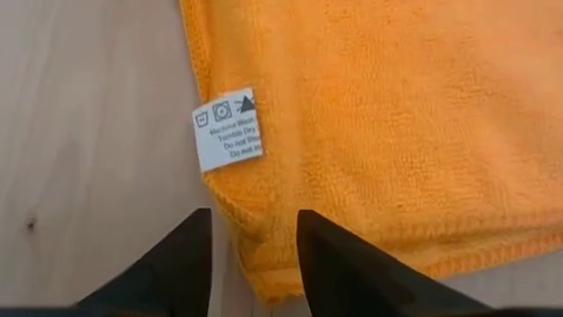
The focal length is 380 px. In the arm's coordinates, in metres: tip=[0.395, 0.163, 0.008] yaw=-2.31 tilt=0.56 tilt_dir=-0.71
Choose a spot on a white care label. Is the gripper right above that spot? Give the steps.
White care label: at (230, 129)
Going straight down, the gripper lands at: (264, 230)
Error right in the image ≈ -0.010 m
Error up in the image ≈ 0.032 m
Image right, in the arm's axes = (cos(yaw), sin(yaw)) = (cos(-2.31), sin(-2.31)) = (-0.674, -0.739)
Image up, in the arm's axes = (-sin(yaw), cos(yaw)) = (0.739, -0.674)
Move = error right * image right + error up * image up = -0.010 * (-0.674, -0.739) + 0.032 * (0.739, -0.674) = (0.030, -0.014) m
New position = tip + move = (0.395, 0.163) + (0.030, -0.014) = (0.425, 0.149) m
Distance to move = sqrt(0.030^2 + (-0.014)^2) = 0.033 m
Lined up (within 0.02 m)? 0.033 >= 0.02, so no
